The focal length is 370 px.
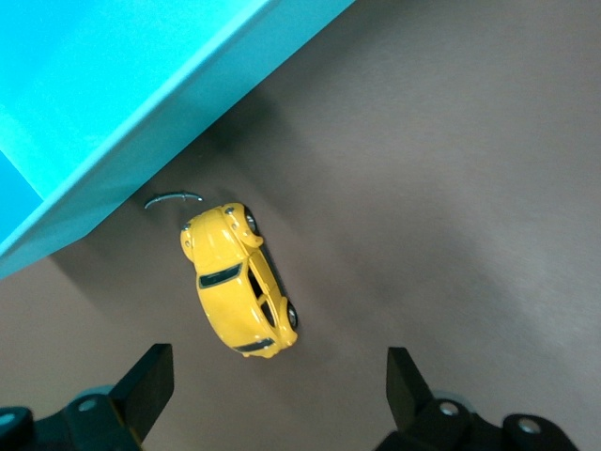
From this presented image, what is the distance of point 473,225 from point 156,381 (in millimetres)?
188

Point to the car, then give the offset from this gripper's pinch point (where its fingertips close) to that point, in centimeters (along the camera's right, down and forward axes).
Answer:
[239, 282], offset (-2.7, -3.1, 5.0)

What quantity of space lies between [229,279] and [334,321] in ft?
0.265

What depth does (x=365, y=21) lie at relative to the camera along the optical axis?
0.199 metres

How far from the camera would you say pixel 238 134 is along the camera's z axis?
0.225 m

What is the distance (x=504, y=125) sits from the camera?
20.2 cm

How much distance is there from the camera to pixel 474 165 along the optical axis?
210mm

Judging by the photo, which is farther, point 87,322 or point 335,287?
point 87,322

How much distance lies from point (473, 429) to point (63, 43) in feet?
0.951

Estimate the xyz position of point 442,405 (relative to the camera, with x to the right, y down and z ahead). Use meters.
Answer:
(0.041, 0.052, 0.106)

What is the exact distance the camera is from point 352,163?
0.220m

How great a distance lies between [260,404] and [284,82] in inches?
9.02

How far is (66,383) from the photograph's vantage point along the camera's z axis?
0.298 meters

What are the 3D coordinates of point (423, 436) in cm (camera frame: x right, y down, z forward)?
(3.0, 5.2, 9.0)

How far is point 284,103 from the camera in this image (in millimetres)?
216

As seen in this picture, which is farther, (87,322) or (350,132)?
(87,322)

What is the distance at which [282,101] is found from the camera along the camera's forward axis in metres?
0.216

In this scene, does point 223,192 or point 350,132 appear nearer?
point 350,132
